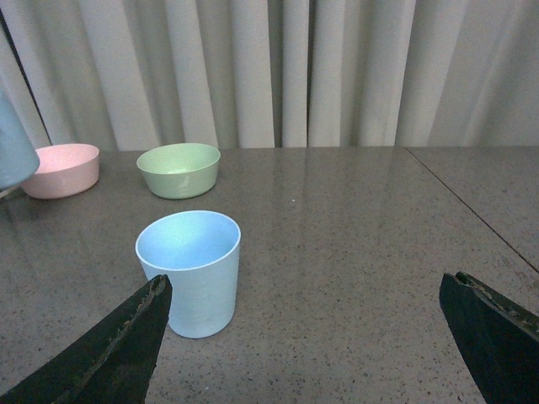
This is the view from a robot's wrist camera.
The TCP must translate sideways to align with the blue cup located at x=191, y=247, by 76 mm to the left.
Ignoring sideways offset, the green bowl located at x=174, y=177 is ahead of the fingertips along the approach axis by 325 mm.
The left/right gap between the gripper fingers and the green bowl located at x=174, y=177 measures 134 mm to the left.
For the fingertips to be even with the blue cup located at x=191, y=247, the arm must advance 157 mm.
